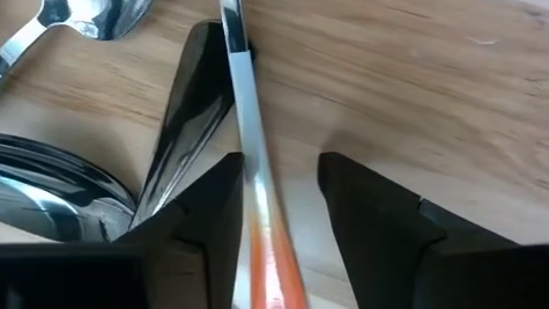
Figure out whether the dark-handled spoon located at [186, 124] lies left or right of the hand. left
